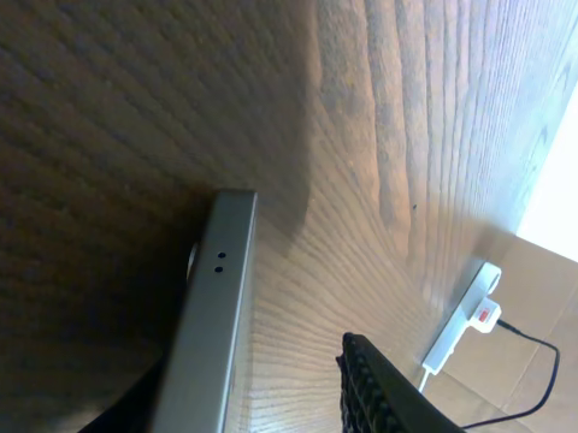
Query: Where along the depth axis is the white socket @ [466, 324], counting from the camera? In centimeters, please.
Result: Looks like 64.0 cm.
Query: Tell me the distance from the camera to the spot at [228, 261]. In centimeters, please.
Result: 6.7 cm from the camera.
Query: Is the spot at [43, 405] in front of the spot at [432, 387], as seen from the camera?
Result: yes
